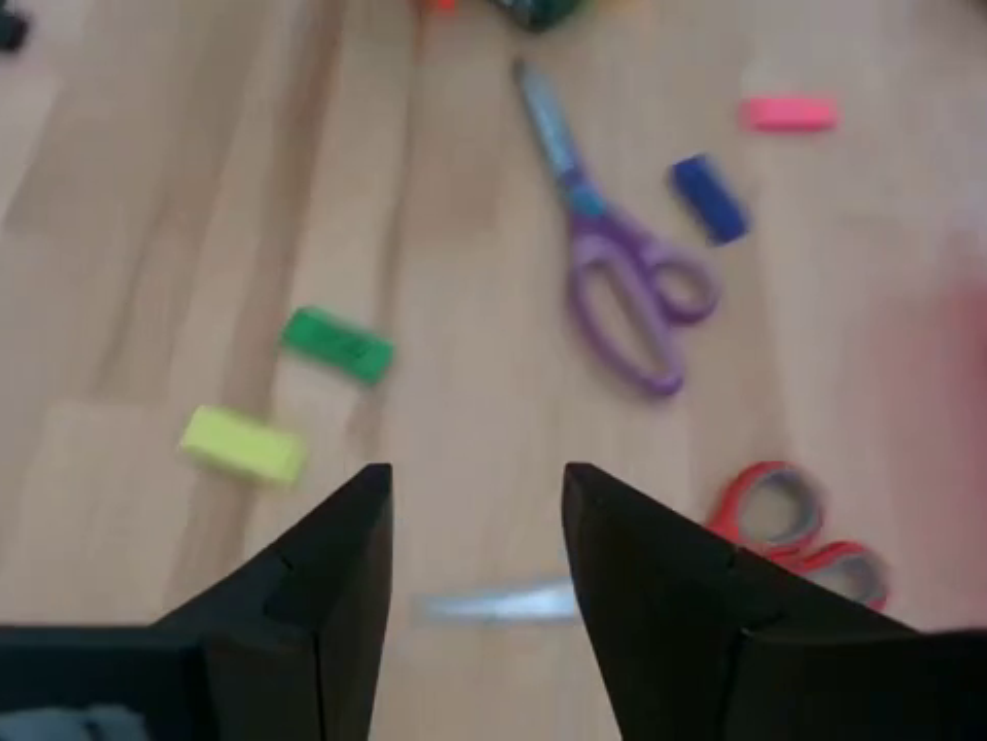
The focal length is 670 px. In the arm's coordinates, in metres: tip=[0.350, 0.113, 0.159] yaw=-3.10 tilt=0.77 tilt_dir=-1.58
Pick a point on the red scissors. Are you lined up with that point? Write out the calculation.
Red scissors: pixel (790, 530)
Going straight down, the gripper lands at: (417, 592)
Gap right in the picture ≈ 0.162 m
Gap up in the picture ≈ 0.026 m
Picture right, in the arm's axes = (cos(yaw), sin(yaw)) = (cos(-3.10), sin(-3.10)) = (-0.999, -0.042)
Picture up, in the arm's axes = (-sin(yaw), cos(yaw)) = (0.042, -0.999)
Move = gap right × picture right + gap up × picture up = 0.162 × (-0.999, -0.042) + 0.026 × (0.042, -0.999) = (-0.161, -0.033) m
Target = tip + move = (0.350, 0.113) + (-0.161, -0.033) = (0.189, 0.080) m
Distance to move = √((-0.161)² + (-0.033)²) = 0.164 m
Lined up (within 0.02 m)? 0.164 ≥ 0.02, so no
